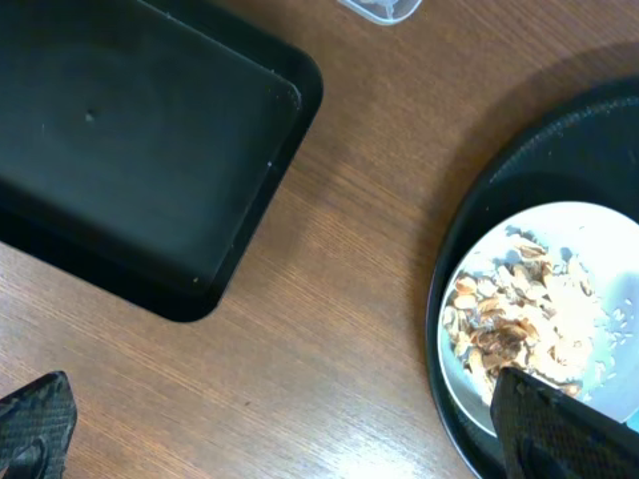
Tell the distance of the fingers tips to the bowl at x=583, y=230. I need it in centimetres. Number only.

32.3

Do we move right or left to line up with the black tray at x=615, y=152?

right

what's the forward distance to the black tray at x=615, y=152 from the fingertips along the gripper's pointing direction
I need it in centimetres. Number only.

25.2

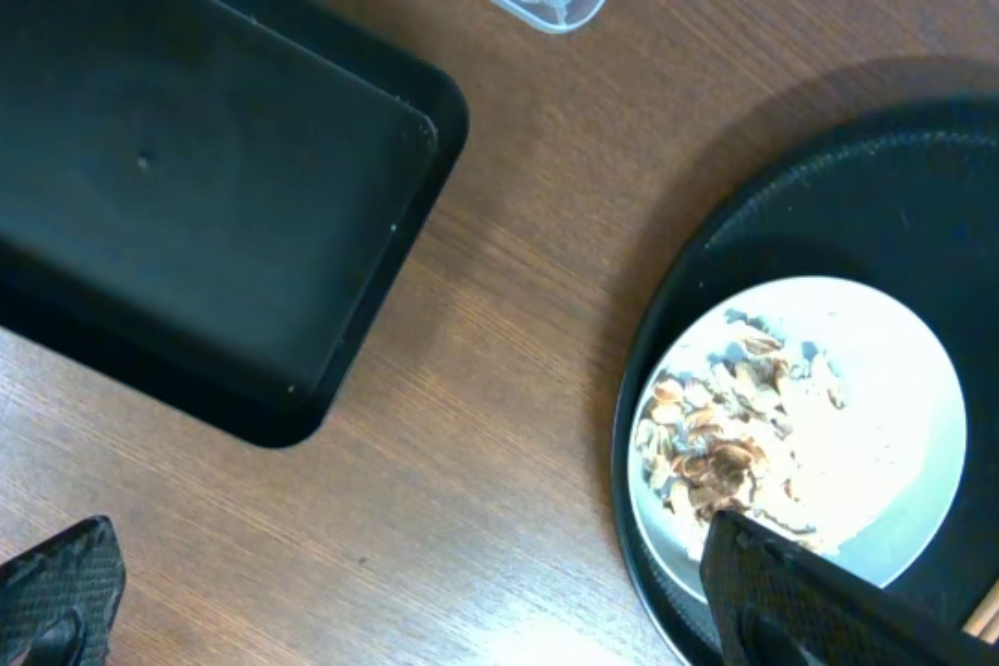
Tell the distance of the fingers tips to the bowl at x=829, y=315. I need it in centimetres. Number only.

32.1

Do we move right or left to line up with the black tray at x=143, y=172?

left

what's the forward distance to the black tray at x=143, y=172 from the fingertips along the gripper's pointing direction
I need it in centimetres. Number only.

22.6

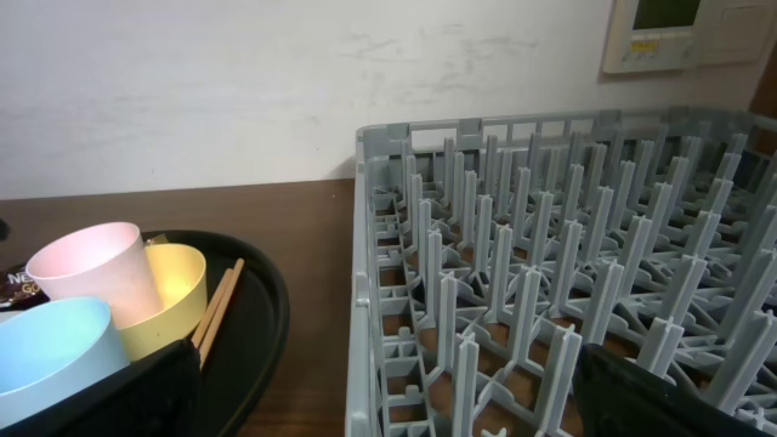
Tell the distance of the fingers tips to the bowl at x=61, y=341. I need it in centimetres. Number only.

27.1

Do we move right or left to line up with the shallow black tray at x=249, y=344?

left

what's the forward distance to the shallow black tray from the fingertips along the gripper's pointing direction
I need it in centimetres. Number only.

17.9

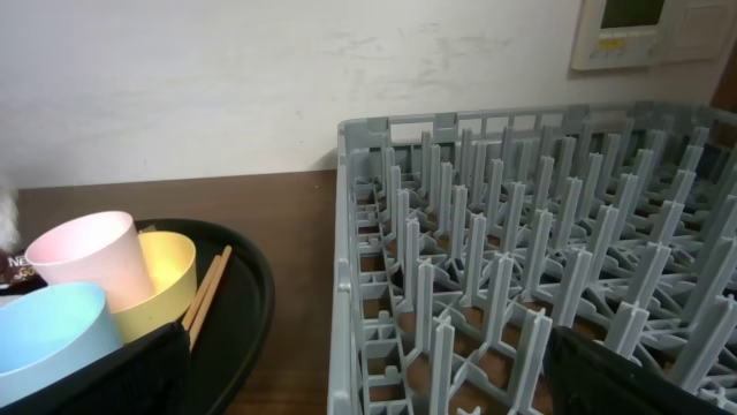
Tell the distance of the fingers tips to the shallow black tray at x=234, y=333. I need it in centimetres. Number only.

26.1

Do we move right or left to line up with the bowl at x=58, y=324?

left

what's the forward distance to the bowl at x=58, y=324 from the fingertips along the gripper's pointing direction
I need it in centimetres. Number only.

12.6

